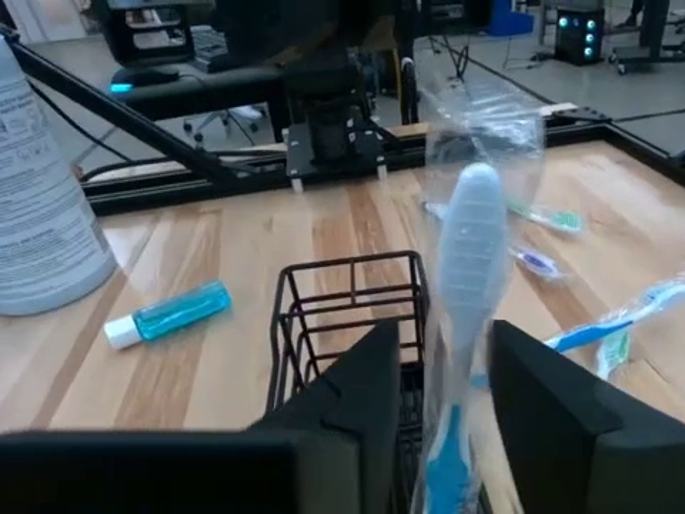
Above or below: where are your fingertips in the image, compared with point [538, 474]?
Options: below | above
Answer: above
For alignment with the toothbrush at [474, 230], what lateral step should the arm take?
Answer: Right by 0.2 in
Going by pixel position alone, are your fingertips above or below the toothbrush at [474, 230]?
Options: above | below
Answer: below
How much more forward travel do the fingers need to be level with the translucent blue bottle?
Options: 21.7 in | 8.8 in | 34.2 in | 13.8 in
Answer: 8.8 in
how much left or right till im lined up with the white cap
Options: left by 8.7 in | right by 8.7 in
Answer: left by 8.7 in
